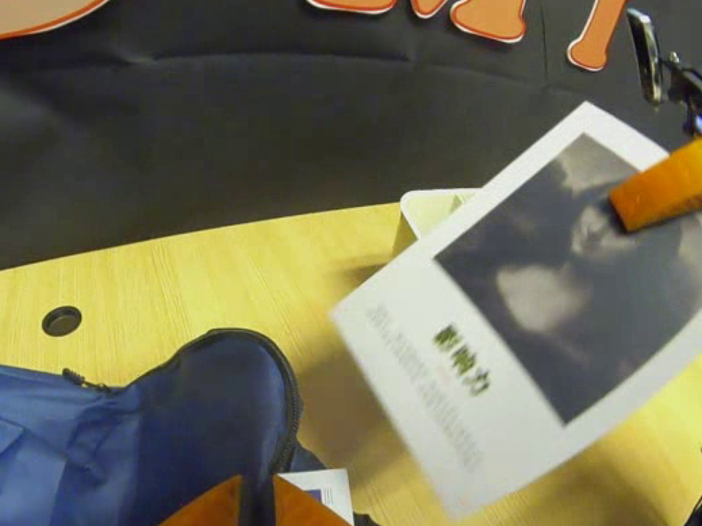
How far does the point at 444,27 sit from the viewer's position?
502mm

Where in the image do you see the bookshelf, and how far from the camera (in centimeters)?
[432, 204], 49.8 centimeters

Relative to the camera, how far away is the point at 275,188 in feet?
2.111

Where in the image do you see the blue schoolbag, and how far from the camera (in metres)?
[19, 477], 0.214 metres

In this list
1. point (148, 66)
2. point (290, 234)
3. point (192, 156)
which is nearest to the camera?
point (148, 66)

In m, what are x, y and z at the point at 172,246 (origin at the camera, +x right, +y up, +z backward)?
(-0.268, 0.032, -0.617)

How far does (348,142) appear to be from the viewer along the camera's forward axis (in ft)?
2.054

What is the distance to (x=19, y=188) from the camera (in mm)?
424

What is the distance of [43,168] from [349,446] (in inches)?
20.58

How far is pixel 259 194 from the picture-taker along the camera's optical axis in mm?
636

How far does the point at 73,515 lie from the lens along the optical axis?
212 millimetres

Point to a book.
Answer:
[319,484]

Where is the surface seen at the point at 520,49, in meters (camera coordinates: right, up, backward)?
(0.280, 0.369, -0.555)

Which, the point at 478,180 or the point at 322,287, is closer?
the point at 322,287

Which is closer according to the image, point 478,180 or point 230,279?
point 230,279

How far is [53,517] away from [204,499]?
0.232 m

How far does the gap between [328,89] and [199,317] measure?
37.9 centimetres

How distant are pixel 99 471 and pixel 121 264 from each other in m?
0.401

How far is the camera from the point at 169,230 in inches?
24.22

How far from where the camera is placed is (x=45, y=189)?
44.9cm
